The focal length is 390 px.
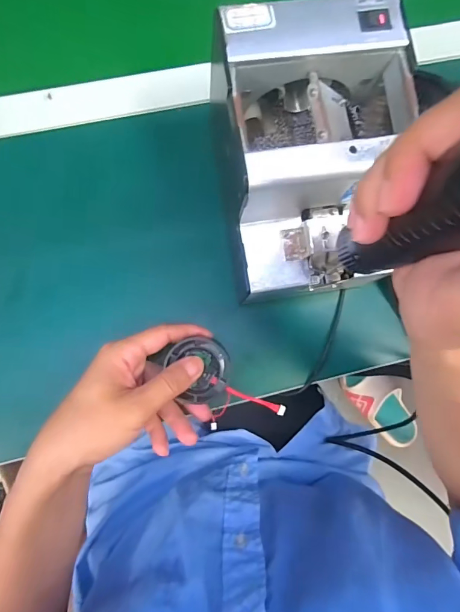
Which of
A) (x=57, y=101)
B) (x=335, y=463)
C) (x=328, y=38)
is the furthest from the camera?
(x=335, y=463)

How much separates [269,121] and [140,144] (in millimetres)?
138

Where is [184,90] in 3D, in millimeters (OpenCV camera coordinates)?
(-46, -220, 398)

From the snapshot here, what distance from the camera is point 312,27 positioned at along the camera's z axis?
0.25m

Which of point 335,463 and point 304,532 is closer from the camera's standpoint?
point 304,532

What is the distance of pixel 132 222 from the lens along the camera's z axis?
417mm

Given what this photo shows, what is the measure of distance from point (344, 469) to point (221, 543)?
0.610 feet

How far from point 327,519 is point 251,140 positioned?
0.33m

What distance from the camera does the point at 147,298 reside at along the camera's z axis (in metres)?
0.44

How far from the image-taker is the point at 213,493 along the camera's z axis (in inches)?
14.00

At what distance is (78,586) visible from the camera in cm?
40.6

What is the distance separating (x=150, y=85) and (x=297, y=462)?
0.43 meters

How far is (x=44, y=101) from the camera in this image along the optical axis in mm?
386

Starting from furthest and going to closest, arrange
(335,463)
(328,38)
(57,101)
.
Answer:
(335,463) > (57,101) > (328,38)

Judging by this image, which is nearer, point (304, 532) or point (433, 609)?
point (433, 609)

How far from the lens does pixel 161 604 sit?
0.26m

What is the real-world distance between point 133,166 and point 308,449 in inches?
14.28

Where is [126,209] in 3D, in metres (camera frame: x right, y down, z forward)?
(-0.109, -0.102, 0.412)

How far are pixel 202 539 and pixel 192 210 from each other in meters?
0.32

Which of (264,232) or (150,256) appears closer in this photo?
(264,232)

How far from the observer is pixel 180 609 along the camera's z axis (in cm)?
25.9

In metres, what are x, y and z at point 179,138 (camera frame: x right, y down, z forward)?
(-0.052, -0.175, 0.407)

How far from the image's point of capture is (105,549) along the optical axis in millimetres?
402
